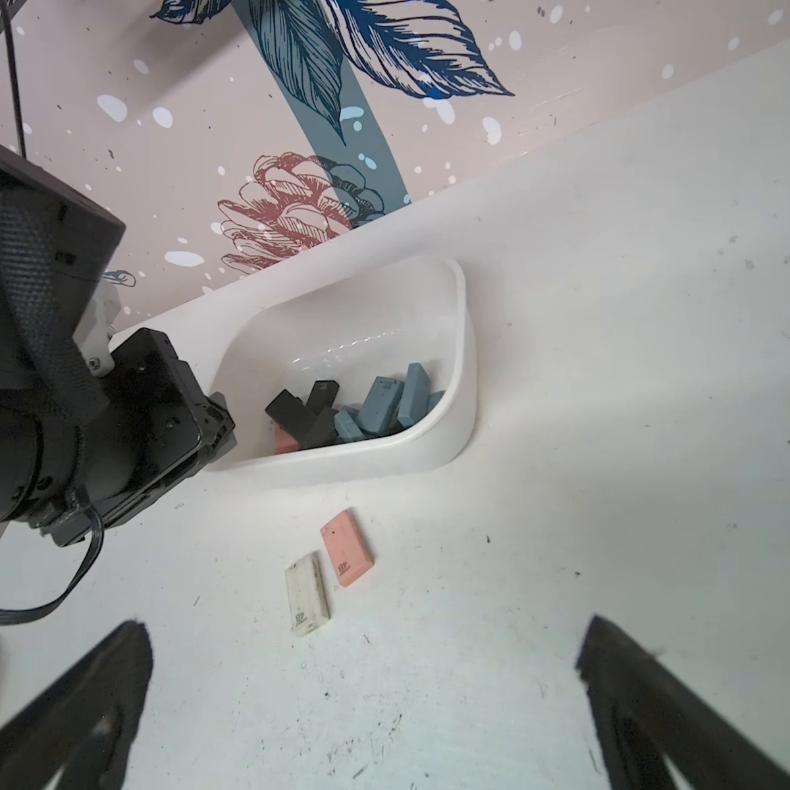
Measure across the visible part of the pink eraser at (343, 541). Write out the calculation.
True size: about 4.5 cm
Edge pixels: (333, 517), (359, 577)
Size in the image = sqrt((359 - 333)^2 + (577 - 517)^2) = 65 px
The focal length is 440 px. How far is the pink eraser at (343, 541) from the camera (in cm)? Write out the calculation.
Depth = focal length * true size / size in the image = 440 * 4.5 / 65 = 30.5 cm
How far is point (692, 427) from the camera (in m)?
0.251
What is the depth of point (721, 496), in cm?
22.8
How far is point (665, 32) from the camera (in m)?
0.409
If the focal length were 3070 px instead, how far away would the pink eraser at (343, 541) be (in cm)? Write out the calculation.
Depth = focal length * true size / size in the image = 3070 * 4.5 / 65 = 212.5 cm
